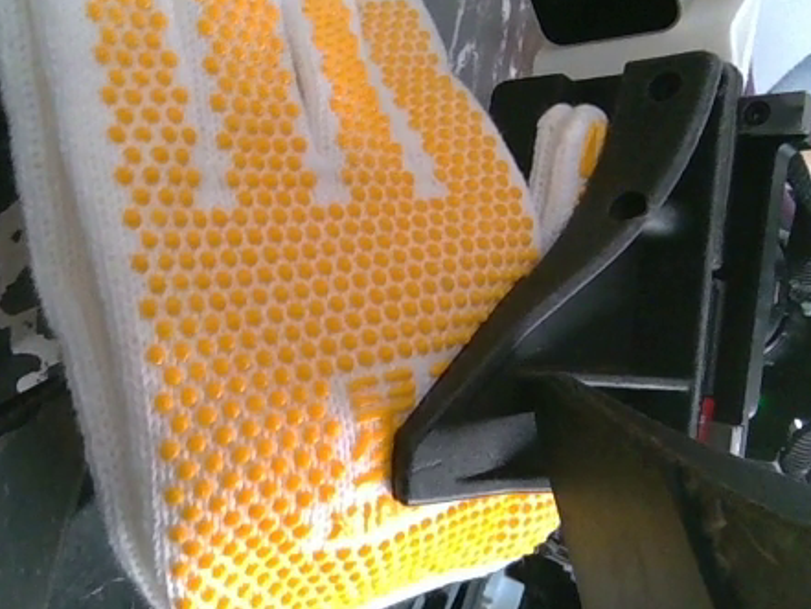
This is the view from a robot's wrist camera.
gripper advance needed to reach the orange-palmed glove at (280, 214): 10 mm
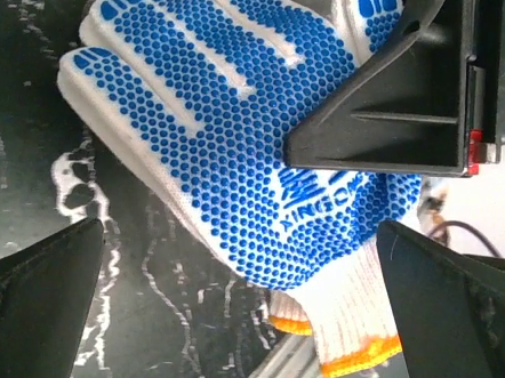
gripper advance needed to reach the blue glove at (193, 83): 57 mm
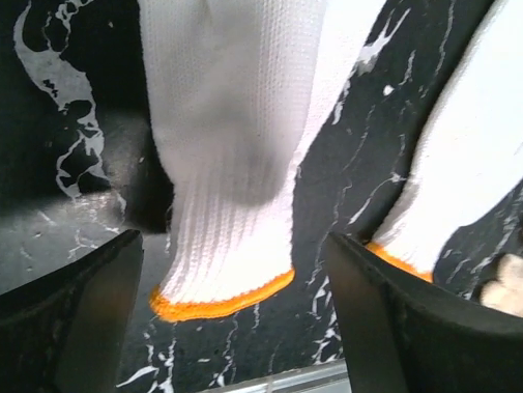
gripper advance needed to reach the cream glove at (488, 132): 108 mm
